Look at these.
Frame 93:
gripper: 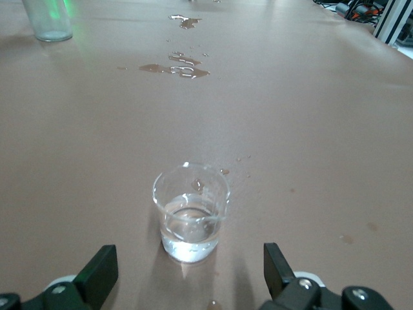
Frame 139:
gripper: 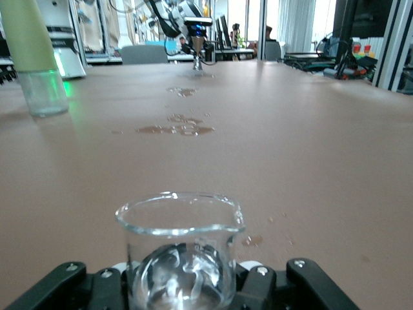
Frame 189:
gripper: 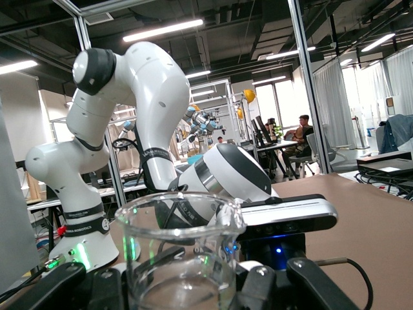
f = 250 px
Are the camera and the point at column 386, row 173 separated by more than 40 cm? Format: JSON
{"estimate": true}
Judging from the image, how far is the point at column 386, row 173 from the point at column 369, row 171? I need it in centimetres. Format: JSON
{"estimate_cm": 10.3}
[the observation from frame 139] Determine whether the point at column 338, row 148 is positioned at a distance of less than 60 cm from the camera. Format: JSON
{"estimate": true}
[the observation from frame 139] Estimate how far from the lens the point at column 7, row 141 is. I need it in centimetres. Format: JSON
{"estimate_cm": 37.5}
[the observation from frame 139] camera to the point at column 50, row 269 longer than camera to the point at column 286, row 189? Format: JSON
{"estimate": false}
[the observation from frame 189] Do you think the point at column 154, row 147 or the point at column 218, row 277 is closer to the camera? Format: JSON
{"estimate": "point at column 218, row 277"}
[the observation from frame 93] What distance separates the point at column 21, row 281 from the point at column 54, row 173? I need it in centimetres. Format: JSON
{"estimate_cm": 10.4}
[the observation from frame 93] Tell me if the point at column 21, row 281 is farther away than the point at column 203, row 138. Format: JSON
{"estimate": false}
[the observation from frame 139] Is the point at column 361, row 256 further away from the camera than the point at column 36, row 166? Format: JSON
{"estimate": false}
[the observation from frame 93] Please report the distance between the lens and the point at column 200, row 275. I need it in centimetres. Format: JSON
{"estimate_cm": 18.3}
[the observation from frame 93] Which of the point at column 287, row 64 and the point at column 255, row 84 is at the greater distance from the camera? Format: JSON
{"estimate": "point at column 287, row 64"}
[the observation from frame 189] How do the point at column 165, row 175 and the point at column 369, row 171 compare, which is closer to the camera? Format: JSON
{"estimate": "point at column 165, row 175"}
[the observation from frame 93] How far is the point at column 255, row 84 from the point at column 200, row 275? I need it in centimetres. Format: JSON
{"estimate_cm": 32.8}
